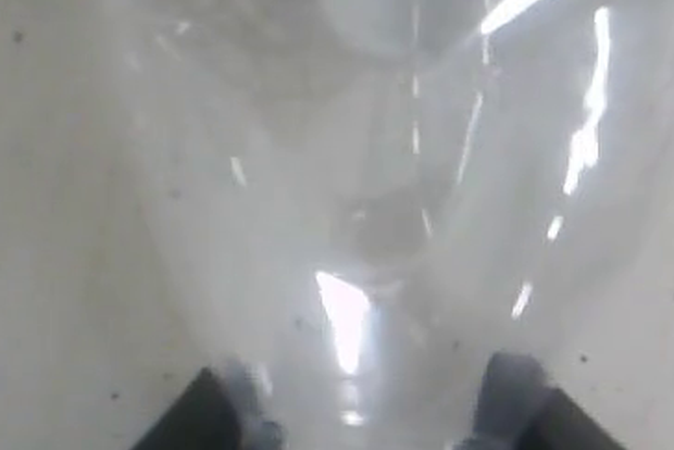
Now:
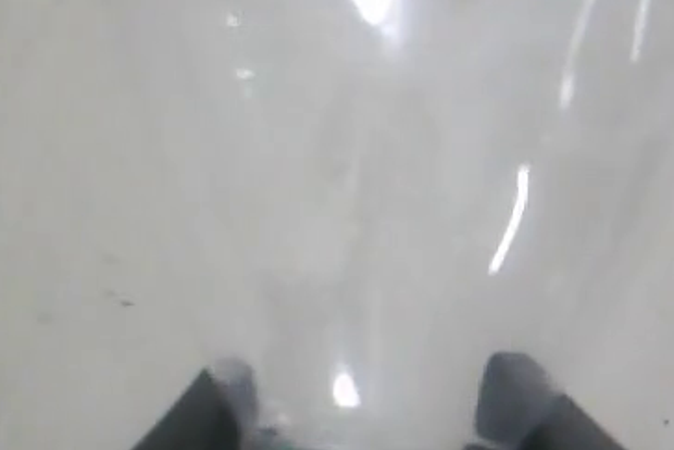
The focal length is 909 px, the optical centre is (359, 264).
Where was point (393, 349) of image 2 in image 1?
[283, 218]
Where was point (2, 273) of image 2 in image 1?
out of view
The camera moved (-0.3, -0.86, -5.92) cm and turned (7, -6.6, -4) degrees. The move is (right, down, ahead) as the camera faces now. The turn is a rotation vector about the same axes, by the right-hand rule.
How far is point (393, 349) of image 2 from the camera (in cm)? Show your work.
In image 1: (283, 218)
Lens distortion: small
Without the rotation = (283, 218) rotated by (-7, 6.6, 4) degrees = (387, 328)
Parallax in y = 328 - 349 = -21 px
Pixels from centre = 328 - 264 = 64 px
Depth = (focal length * move down - pixels from centre * move ahead) / parallax = (909 * (-0.86) - 64 * (-5.92)) / (-21) = (-781.74 - (-378.88)) / (-21) = -402.86 / (-21) = 19.2 cm
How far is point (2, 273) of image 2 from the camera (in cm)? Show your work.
In image 1: out of view, so can't triangulate
Estimated depth: about 19.4 cm
